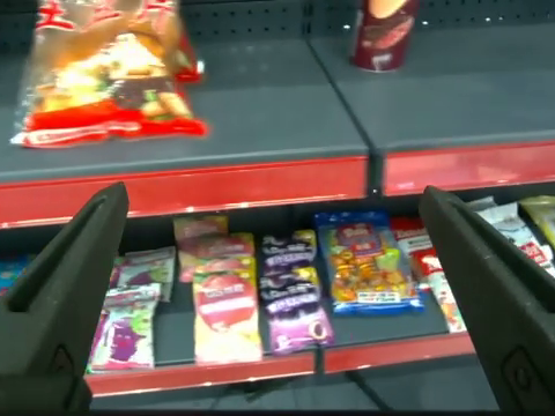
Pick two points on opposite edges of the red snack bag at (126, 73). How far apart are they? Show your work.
Physical span ≈ 19.1 cm
Edges: (24, 73), (202, 73)
Apparent span = 202 − 24 = 178 px
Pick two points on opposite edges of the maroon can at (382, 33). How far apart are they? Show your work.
Physical span ≈ 6.2 cm
Edges: (356, 28), (408, 38)
Apparent span = √((408 − 356)² + (38 − 28)²) = 53 px
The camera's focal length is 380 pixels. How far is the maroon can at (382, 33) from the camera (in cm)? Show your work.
Depth = focal length × physical span / apparent span = 380 × 6.2 / 53 = 44.5 cm
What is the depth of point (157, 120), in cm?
37.1
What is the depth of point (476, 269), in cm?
10.0
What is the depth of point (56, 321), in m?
0.080
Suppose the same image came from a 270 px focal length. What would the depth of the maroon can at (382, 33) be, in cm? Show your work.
Depth = focal length × physical span / apparent span = 270 × 6.2 / 53 = 31.6 cm
